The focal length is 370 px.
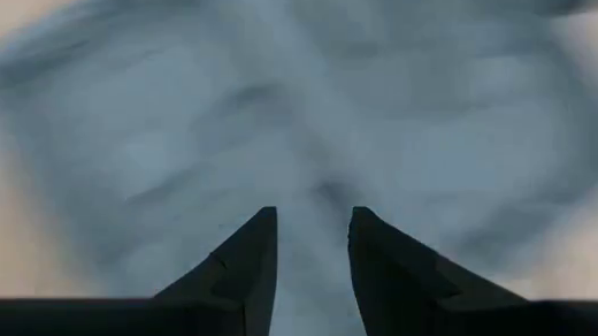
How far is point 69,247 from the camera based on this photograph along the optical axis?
15.6 centimetres

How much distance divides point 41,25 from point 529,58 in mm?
252

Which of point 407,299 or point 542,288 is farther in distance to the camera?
point 542,288

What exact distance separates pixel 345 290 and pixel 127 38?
0.517 ft

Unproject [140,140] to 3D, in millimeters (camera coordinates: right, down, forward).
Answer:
(-73, -12, 166)

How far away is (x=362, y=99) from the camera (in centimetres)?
18.5

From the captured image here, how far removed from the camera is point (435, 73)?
0.635ft

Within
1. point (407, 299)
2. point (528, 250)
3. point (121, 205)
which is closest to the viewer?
point (407, 299)

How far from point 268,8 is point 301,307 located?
0.466 ft

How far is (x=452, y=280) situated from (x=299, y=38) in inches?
5.69

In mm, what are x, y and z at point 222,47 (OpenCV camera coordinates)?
(-37, -58, 177)

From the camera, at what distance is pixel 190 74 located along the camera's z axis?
6.79 inches

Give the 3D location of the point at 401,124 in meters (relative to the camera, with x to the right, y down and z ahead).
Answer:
(0.051, -0.022, 0.188)

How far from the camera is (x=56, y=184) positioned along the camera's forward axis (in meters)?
0.162

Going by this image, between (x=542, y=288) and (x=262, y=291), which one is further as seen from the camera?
(x=542, y=288)

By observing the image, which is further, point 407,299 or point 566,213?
point 566,213

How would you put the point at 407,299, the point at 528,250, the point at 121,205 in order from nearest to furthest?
1. the point at 407,299
2. the point at 121,205
3. the point at 528,250

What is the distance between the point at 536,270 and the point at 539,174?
0.162 feet

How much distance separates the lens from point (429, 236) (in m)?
0.182

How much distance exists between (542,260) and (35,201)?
24.8 cm

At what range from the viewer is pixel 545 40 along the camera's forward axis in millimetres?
213

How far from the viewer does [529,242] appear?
0.638ft

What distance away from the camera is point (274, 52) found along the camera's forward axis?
0.587 ft
